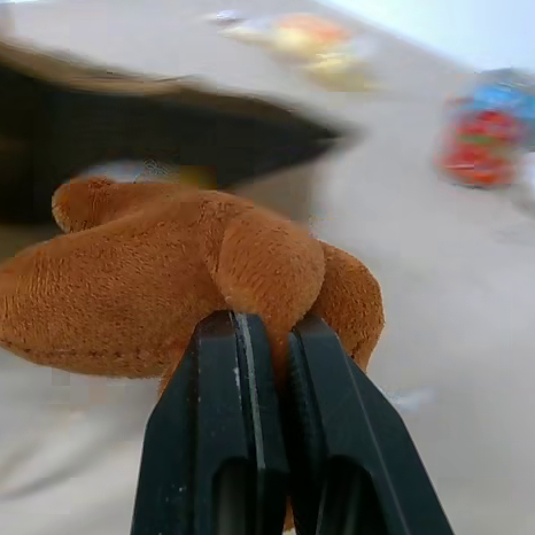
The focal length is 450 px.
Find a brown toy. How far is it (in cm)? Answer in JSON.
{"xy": [160, 294], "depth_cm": 10.9}
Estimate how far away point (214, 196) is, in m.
0.119
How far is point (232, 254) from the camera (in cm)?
9.7
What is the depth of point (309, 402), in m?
0.066
